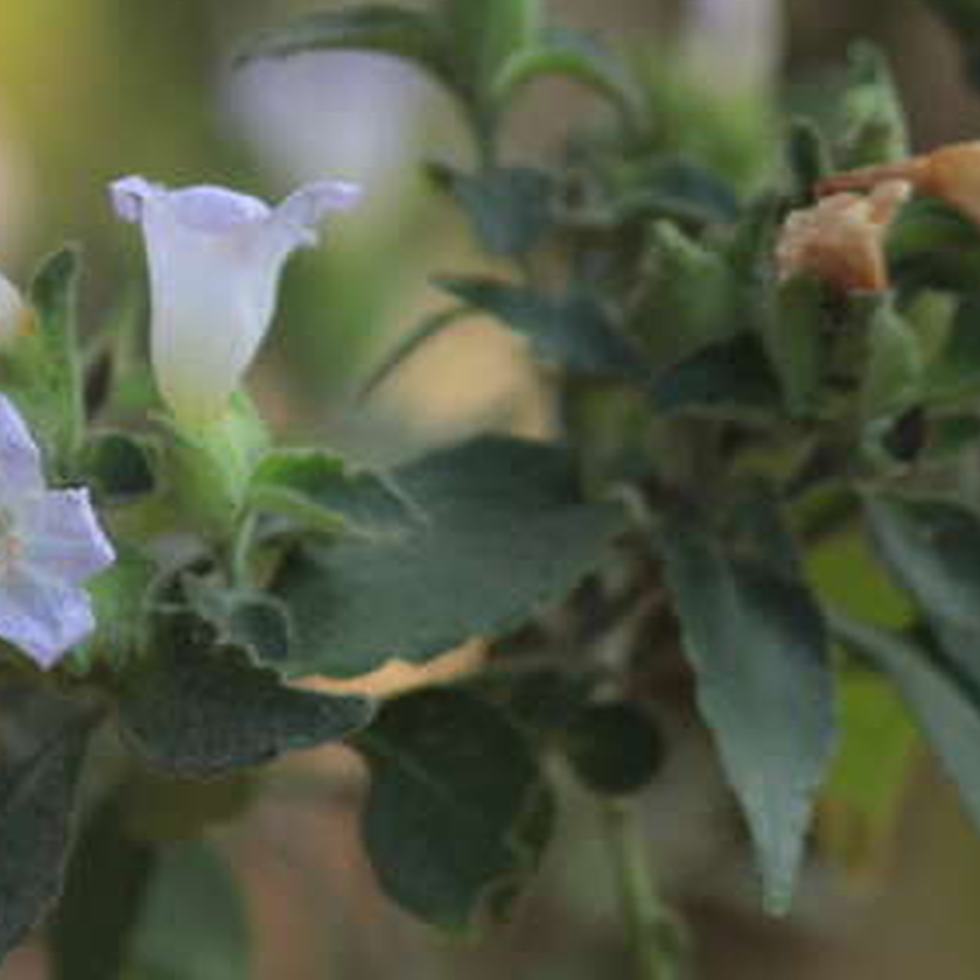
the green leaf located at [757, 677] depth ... 31.1 cm
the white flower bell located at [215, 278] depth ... 30.4 cm
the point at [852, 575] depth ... 38.0 cm
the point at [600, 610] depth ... 34.9 cm
